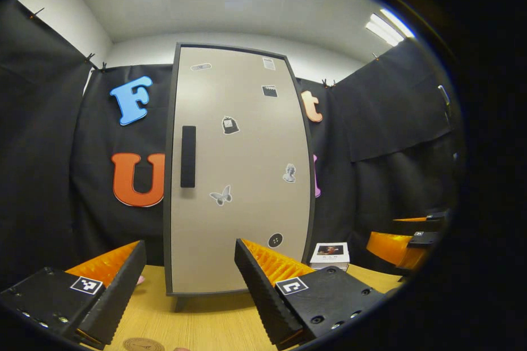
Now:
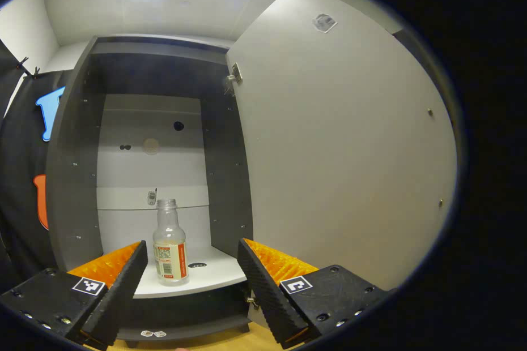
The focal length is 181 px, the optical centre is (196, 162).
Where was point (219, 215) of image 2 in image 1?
hidden
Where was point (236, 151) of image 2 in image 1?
hidden
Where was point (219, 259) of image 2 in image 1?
hidden
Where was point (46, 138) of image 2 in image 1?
[123, 123]
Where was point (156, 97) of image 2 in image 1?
hidden
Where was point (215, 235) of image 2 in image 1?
hidden
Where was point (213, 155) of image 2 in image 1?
hidden
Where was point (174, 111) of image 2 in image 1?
hidden
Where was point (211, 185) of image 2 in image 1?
hidden
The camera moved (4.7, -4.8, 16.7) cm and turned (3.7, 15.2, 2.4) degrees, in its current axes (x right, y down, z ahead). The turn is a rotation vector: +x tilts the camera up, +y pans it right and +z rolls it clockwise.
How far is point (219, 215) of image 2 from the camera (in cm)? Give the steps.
Match in image 1: hidden, so can't triangulate
Depth by eye ≈ 46.8 cm
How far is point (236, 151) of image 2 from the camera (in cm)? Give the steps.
Match in image 1: hidden, so can't triangulate
Depth by eye ≈ 38.7 cm
